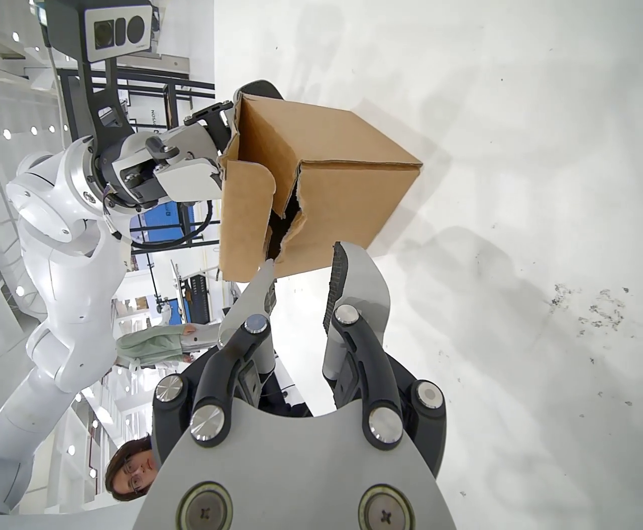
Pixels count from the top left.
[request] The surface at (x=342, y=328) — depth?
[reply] ~8.0 centimeters
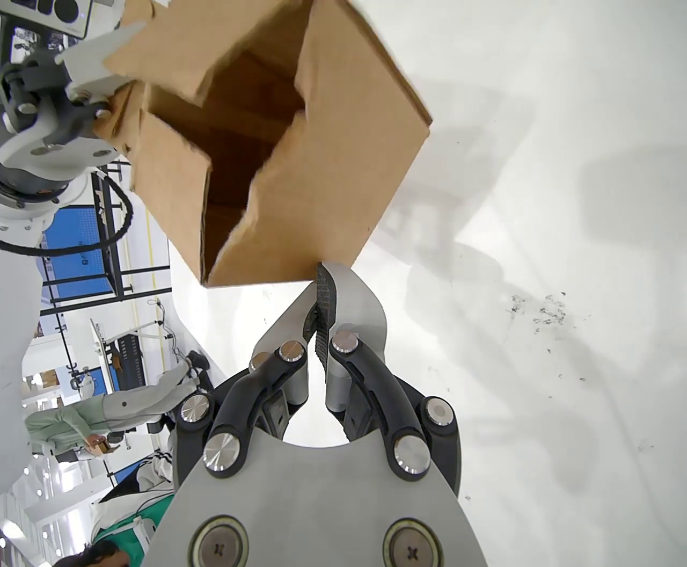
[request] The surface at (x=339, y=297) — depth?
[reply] ~9.5 centimeters
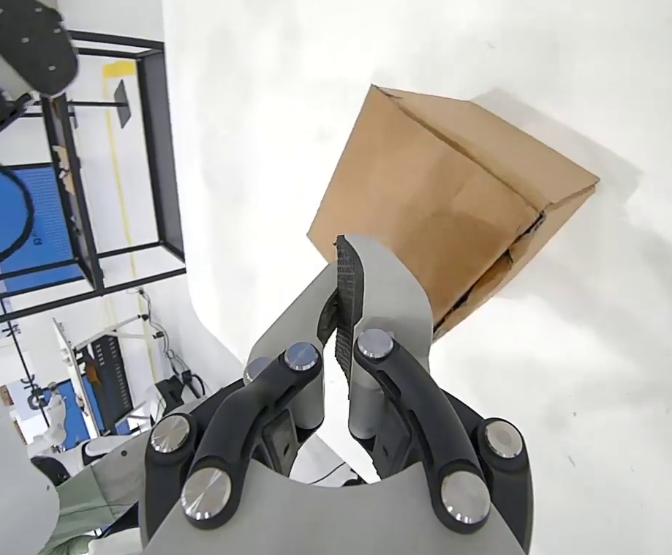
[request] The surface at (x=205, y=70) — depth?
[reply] ~37.1 centimeters
